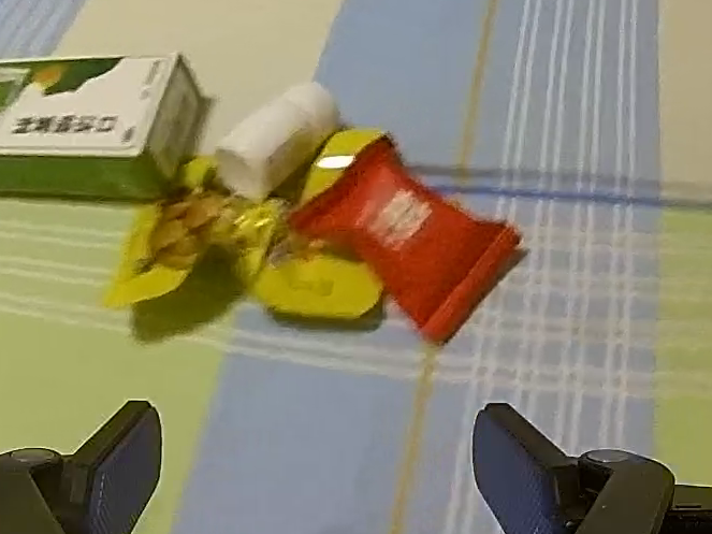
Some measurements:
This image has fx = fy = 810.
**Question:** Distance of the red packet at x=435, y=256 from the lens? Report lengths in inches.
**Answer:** 10.5in.

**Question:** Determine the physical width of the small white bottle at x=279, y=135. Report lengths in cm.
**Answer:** 2.7cm.

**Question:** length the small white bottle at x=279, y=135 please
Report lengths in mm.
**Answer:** 53mm.

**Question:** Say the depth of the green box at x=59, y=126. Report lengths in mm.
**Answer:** 320mm.

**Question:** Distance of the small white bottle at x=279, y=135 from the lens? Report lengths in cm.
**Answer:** 29.5cm.

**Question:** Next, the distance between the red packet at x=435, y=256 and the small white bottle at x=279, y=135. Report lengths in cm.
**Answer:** 7.4cm.

